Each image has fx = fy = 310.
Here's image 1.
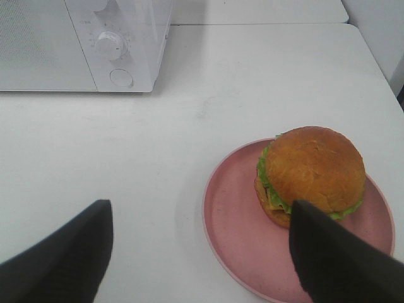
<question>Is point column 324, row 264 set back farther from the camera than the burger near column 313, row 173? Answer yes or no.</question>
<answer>No</answer>
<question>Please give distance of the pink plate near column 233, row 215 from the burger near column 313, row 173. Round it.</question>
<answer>Around 0.12m, point to point.</answer>
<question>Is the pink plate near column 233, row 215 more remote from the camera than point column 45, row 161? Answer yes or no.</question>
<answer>No</answer>
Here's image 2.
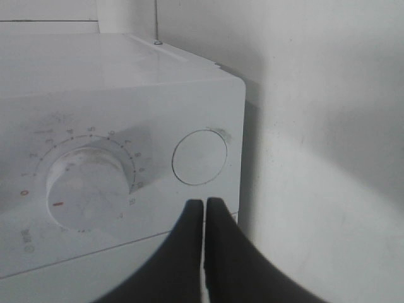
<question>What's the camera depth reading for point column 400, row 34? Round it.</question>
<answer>About 0.11m.</answer>
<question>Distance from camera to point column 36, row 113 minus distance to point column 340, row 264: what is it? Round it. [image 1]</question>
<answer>It's 0.44m deeper.</answer>
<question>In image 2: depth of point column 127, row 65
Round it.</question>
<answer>Approximately 0.21m.</answer>
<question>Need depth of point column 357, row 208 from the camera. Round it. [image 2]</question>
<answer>0.14m or so.</answer>
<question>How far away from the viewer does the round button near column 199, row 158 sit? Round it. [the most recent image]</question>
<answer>Looks like 0.19m.</answer>
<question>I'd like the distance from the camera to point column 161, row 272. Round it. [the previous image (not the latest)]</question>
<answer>It's 0.35m away.</answer>
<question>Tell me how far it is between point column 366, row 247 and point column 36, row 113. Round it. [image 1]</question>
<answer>My estimate is 0.55m.</answer>
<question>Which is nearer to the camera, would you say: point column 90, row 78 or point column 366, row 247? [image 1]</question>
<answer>Point column 366, row 247, by the look of it.</answer>
